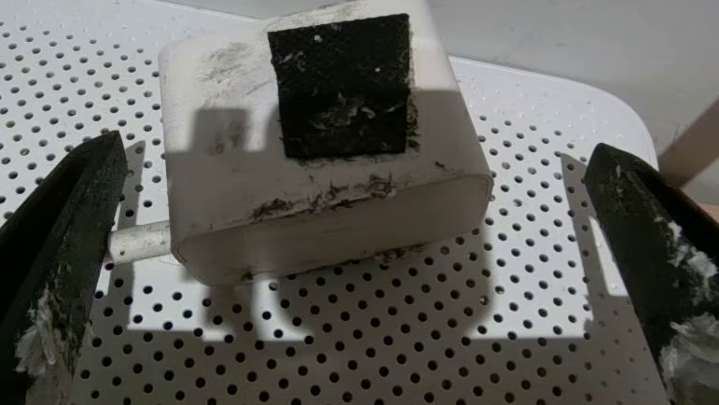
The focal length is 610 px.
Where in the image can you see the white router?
(223, 142)

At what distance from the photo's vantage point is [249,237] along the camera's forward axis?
118mm

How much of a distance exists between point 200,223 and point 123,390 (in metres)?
0.04

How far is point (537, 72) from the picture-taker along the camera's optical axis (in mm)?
171

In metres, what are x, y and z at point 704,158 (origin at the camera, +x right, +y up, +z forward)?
(0.103, 0.013, 0.189)

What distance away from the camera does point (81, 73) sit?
0.15m

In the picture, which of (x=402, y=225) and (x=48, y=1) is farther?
(x=48, y=1)

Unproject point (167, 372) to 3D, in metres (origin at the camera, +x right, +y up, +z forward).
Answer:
(-0.040, -0.035, 0.124)

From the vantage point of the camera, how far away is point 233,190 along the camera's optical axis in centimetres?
11.7

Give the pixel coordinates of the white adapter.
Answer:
(325, 151)

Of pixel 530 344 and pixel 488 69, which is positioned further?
pixel 488 69

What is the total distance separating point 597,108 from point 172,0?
0.12 meters

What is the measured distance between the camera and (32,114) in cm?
14.4

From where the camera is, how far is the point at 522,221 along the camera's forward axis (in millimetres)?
149

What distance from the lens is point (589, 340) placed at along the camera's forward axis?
0.14m

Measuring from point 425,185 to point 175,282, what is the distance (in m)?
0.06

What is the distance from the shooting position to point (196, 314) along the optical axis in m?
0.13

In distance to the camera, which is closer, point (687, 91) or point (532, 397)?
point (532, 397)

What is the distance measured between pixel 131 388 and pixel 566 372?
0.298 ft
